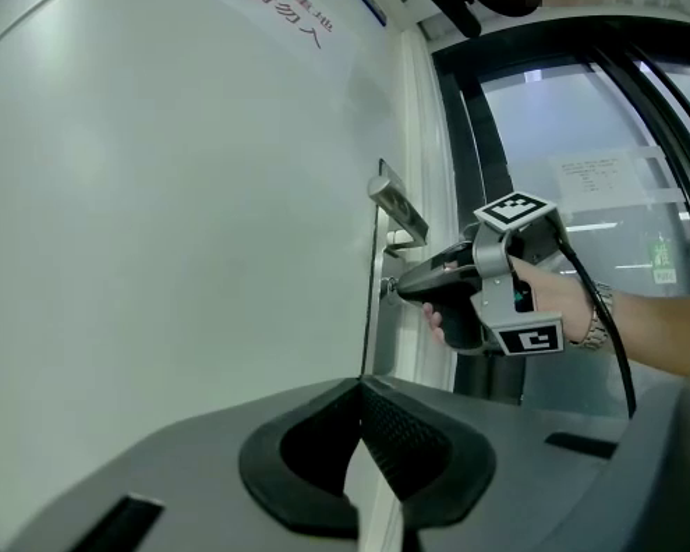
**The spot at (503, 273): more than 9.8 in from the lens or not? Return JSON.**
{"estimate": false}

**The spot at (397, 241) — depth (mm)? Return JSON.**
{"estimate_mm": 277}

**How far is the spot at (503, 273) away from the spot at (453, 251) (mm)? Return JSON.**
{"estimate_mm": 64}

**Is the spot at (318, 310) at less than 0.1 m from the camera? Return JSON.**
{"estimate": false}

